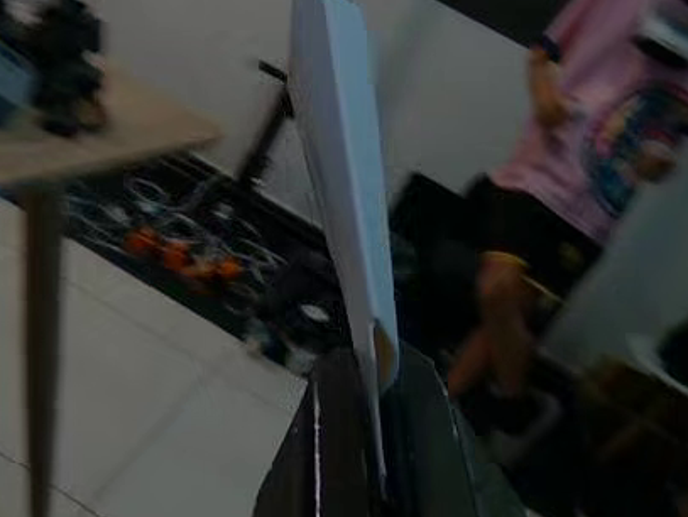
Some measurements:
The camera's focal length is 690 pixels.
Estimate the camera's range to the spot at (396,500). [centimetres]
7.3 cm.
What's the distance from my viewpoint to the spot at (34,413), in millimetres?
808 mm.
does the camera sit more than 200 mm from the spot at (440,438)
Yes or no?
No.
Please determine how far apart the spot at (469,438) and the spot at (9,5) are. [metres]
0.599 m.
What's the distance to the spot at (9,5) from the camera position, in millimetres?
556 mm.
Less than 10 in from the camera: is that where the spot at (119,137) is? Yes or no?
No.
